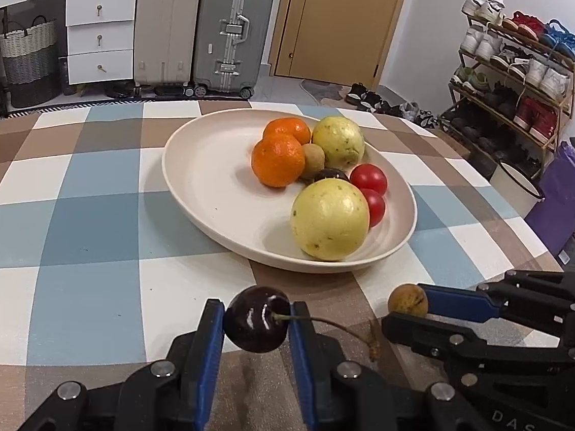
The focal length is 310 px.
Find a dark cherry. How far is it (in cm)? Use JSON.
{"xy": [255, 332], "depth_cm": 12.1}
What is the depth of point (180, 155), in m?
0.279
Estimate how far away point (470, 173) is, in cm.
44.3
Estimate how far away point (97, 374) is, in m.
0.146
